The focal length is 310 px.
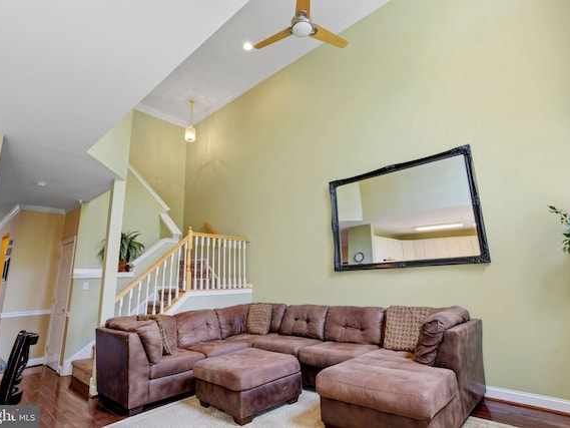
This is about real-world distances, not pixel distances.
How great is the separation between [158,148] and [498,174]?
708 centimetres

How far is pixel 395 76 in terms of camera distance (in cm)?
422

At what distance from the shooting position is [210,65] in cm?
607

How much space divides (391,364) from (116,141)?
3.97 m

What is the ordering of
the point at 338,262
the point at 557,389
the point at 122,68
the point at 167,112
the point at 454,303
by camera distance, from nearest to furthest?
the point at 122,68 → the point at 557,389 → the point at 454,303 → the point at 338,262 → the point at 167,112

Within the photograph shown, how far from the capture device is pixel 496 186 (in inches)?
128

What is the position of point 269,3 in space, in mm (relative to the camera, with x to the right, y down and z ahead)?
(-220, -3134, 4650)

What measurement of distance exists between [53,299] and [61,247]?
3.02ft

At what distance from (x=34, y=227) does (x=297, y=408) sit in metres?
5.52

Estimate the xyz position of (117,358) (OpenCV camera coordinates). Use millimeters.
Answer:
(-1666, 1440, 3141)

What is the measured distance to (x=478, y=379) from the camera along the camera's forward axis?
2854 millimetres

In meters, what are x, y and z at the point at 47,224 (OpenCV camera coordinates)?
(-4.34, 0.18, 5.78)

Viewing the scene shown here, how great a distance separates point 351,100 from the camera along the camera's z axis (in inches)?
184

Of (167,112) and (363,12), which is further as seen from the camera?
(167,112)

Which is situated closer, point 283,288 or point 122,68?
point 122,68

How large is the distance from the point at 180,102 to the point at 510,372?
7608 millimetres

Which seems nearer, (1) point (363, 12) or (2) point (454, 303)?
(2) point (454, 303)

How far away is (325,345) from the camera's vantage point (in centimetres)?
364

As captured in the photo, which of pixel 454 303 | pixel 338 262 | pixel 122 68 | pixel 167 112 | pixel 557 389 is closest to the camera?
pixel 122 68

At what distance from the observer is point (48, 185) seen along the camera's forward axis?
440 cm

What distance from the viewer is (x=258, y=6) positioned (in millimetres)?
4700

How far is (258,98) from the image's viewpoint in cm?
633

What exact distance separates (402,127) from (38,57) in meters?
3.72
